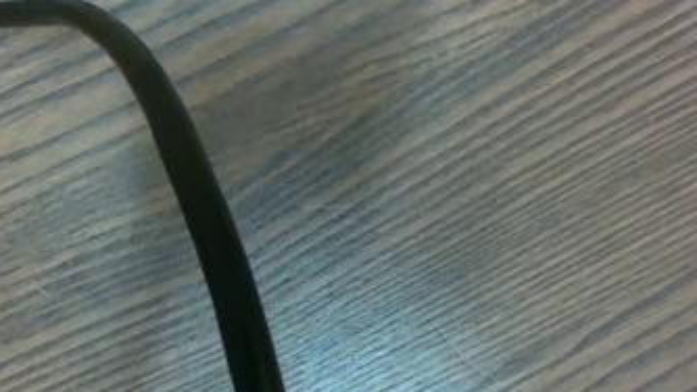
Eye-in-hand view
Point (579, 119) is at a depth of 19 cm.
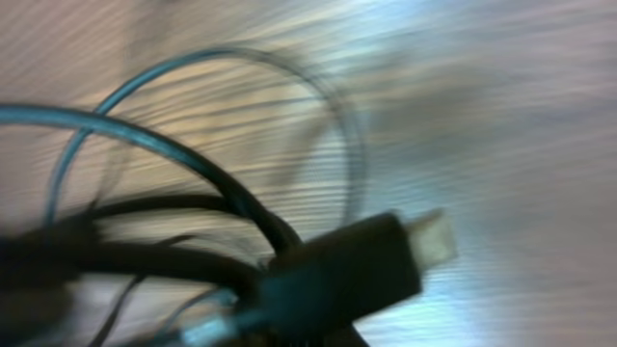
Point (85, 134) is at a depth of 24 cm.
